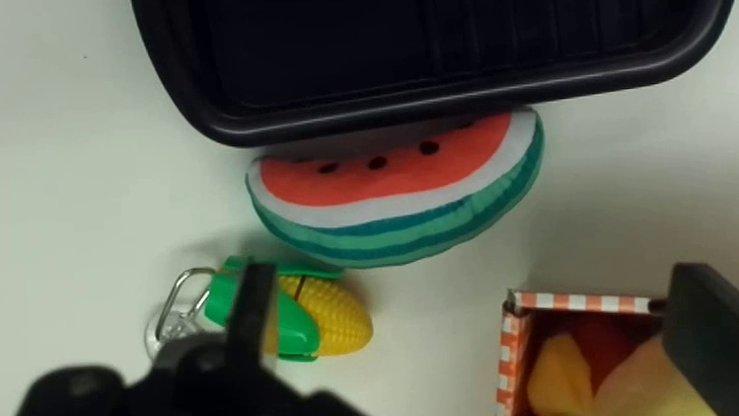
The spot at 574,307 or the spot at 507,54, farther from camera? Return JSON. Answer: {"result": "spot at 507,54"}
Depth reading at the spot at 479,196, in centimetres? Return JSON. Answer: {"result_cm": 29.7}
In three-dimensional space, how far apart are the spot at 479,196 and the spot at 574,307, in centimetres? Return JSON. Answer: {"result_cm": 6.4}
How far does the camera sit from the spot at 554,246, in centimetres? Return JSON. Answer: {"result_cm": 34.8}
Which object has the greater depth, the spot at 447,37 or the spot at 688,341? Return JSON. Answer: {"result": "spot at 447,37"}
If I'm looking through this camera, how far away is the spot at 725,6, in centimetres? Return JSON. Answer: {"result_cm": 29.5}
How far do you reckon the spot at 725,6 is from the spot at 507,54, in centimetres? Return JSON. Answer: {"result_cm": 8.7}
